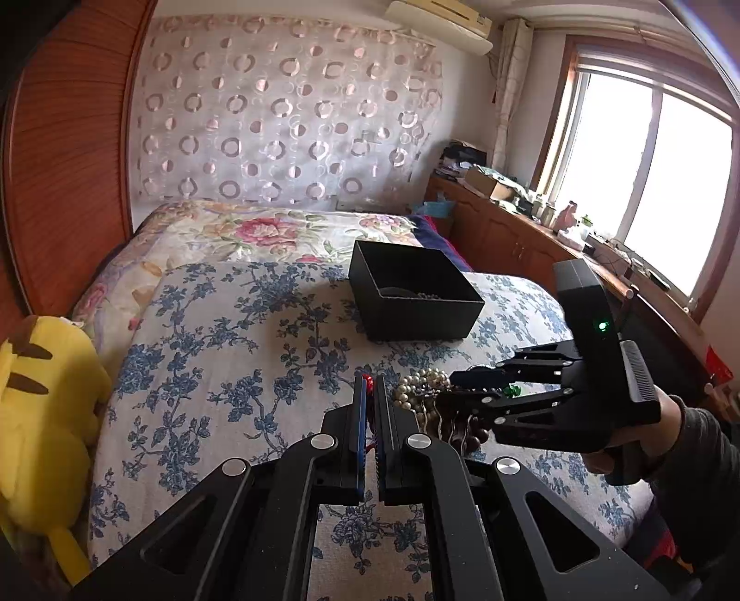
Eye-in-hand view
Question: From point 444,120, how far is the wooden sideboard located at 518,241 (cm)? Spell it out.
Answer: one hundred twenty-seven centimetres

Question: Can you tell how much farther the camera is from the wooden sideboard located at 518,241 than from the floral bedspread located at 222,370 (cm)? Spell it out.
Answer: one hundred twenty-six centimetres

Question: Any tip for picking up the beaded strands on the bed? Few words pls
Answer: Lift gently, avoid tangling or snapping

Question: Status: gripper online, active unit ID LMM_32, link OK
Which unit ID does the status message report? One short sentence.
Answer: The active unit ID is LMM_32.

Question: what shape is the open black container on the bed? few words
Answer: Rectangular, open-topped box

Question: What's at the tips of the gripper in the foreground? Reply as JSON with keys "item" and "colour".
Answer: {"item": "small object, type unclear", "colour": "red"}

